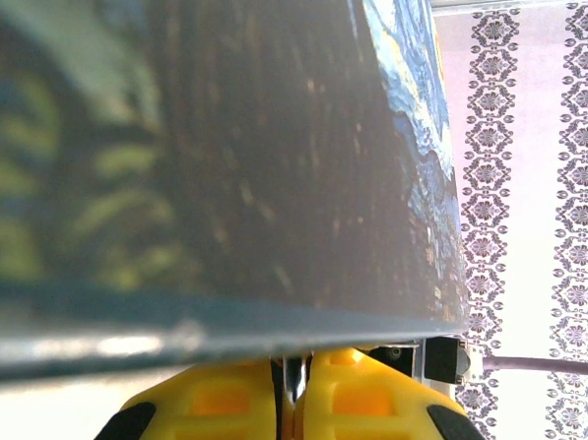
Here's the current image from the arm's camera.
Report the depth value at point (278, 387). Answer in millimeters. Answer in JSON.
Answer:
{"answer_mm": 71}
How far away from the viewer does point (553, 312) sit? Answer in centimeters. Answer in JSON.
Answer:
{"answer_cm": 58.3}
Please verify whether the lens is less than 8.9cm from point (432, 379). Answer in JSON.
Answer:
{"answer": false}
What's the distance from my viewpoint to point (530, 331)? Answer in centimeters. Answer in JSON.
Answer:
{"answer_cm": 59.0}
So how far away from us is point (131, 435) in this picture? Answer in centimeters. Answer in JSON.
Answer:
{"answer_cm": 5.4}
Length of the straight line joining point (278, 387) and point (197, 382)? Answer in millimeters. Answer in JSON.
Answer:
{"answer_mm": 15}
